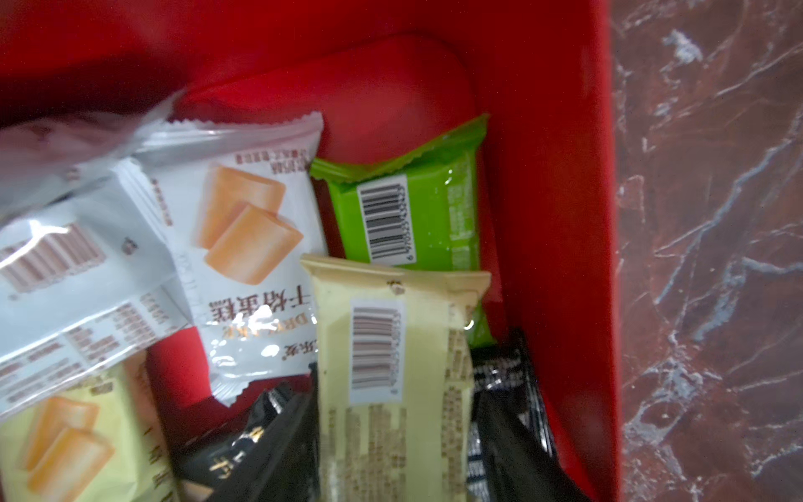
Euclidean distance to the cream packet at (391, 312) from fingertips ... 4 cm
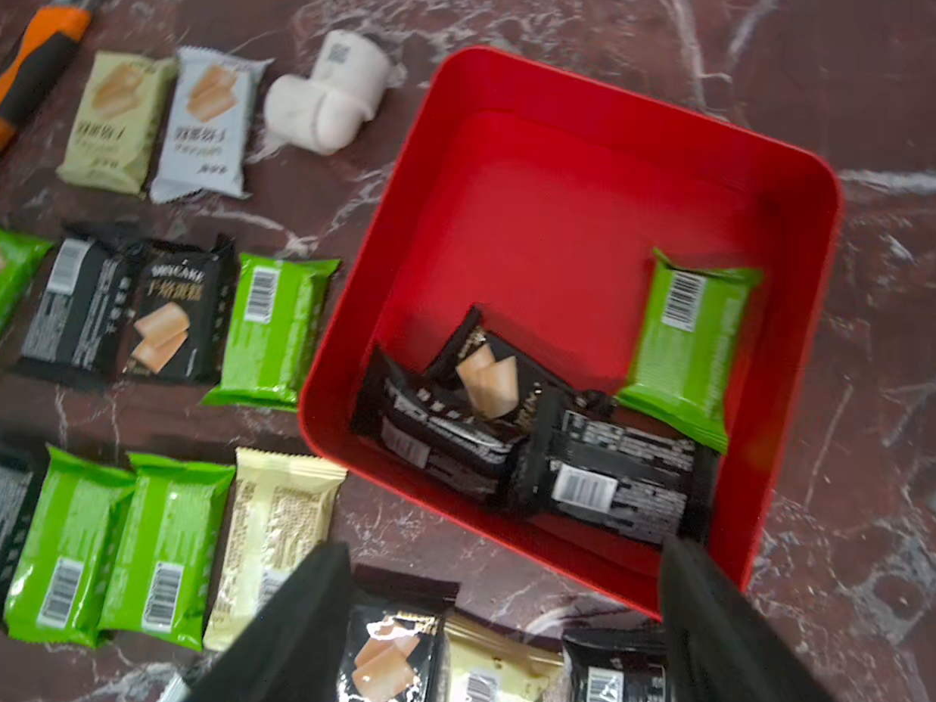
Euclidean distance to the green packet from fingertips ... 17 cm
